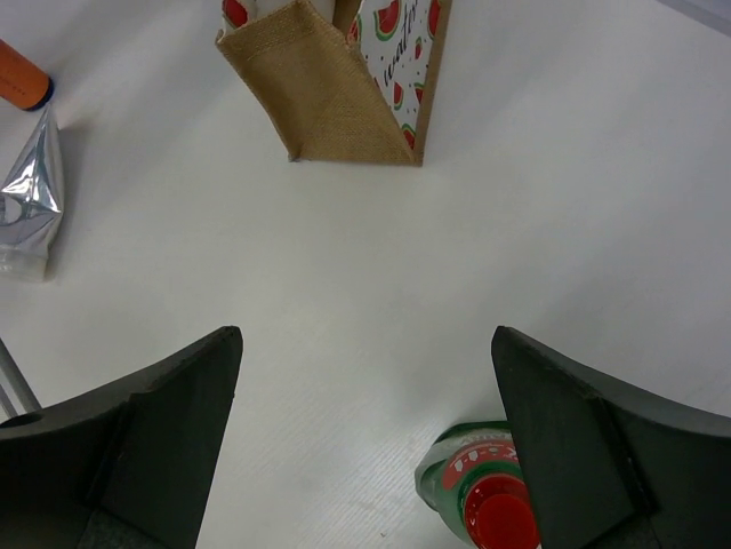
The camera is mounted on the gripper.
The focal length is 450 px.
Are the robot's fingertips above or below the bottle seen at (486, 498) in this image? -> Above
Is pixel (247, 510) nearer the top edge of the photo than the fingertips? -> No
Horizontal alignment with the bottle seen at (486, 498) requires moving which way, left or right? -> Right
